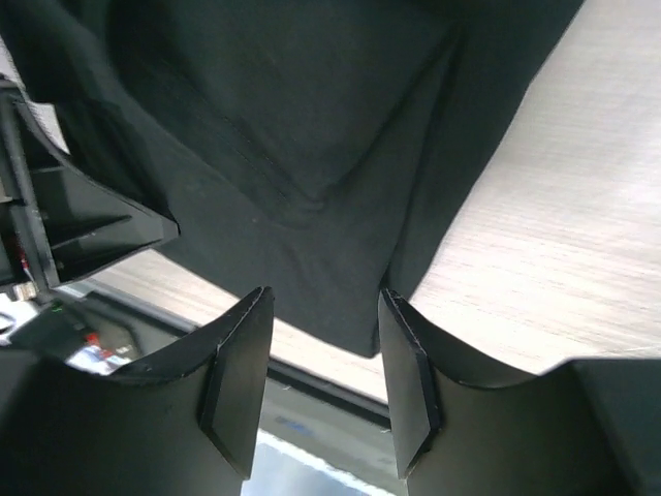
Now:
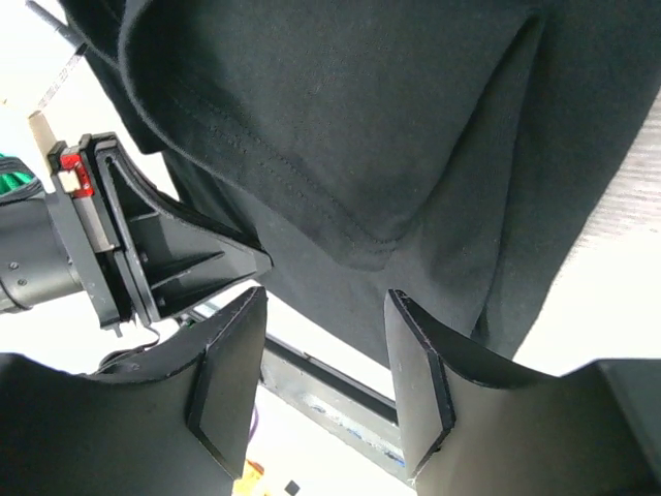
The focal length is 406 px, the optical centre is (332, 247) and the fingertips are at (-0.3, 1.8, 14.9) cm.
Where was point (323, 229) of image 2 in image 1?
[260, 188]
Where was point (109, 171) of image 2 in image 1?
[15, 114]
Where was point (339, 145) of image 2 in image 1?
[283, 112]
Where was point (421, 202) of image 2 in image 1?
[351, 167]
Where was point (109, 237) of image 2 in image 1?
[7, 188]
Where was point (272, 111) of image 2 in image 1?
[223, 74]
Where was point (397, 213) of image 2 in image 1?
[329, 176]
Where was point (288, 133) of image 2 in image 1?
[236, 97]
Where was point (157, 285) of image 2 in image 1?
[57, 246]
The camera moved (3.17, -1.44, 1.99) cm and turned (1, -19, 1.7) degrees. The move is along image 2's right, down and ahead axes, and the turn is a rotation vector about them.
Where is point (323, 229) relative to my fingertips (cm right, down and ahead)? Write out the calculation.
Same point in image 1: (260, 188)
Lens distortion: small
Without the rotation = (260, 188) rotated by (-1, 19, -1.7) degrees = (394, 196)
Parallax in x = 394 − 323 = 71 px
Pixels from centre = 394 − 332 = 62 px
Depth = (focal length × move right − pixels from centre × move ahead) / parallax = (406 × 3.17 − 62 × 1.99) / 71 = (1287.02 − 123.38) / 71 = 1163.64 / 71 = 16.4 cm
Right of the camera = (x − centre x) × depth / focal length = (323 − 332) × 16.4 / 406 = -0.4 cm
Down from the camera = (y − centre y) × depth / focal length = (229 − 247) × 16.4 / 406 = -0.7 cm
Offset = (right, down, depth) − fingertips = (-0.4, -0.7, 16.4) − (-0.3, 1.8, 14.9) = (-0.1, -2.5, 1.5) cm
Is that point where the fingertips would close? no
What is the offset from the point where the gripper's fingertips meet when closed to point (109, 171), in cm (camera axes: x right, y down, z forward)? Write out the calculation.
Same point in image 1: (15, 114)
Lens distortion: small
Without the rotation = (15, 114) rotated by (-1, 19, -1.7) degrees = (190, 149)
Parallax in x = 190 − 109 = 81 px
Pixels from centre = 190 − 332 = -142 px
Depth = (focal length × move right − pixels from centre × move ahead) / parallax = (406 × 3.17 − (-142) × 1.99) / 81 = (1287.02 − (-282.58)) / 81 = 1569.6 / 81 = 19.4 cm
Right of the camera = (x − centre x) × depth / focal length = (109 − 332) × 19.4 / 406 = -10.7 cm
Down from the camera = (y − centre y) × depth / focal length = (171 − 247) × 19.4 / 406 = -3.6 cm
Offset = (right, down, depth) − fingertips = (-10.7, -3.6, 19.4) − (-0.3, 1.8, 14.9) = (-10.4, -5.4, 4.5) cm
Is that point where the fingertips would close? no
